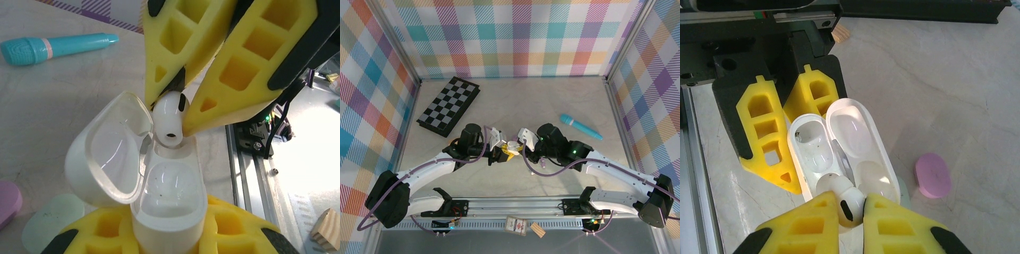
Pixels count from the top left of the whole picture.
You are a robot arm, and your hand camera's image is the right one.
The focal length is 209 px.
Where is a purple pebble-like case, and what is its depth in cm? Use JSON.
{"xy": [933, 174], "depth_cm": 27.3}
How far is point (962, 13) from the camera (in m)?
0.436
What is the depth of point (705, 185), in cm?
27.9
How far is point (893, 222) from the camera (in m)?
0.070
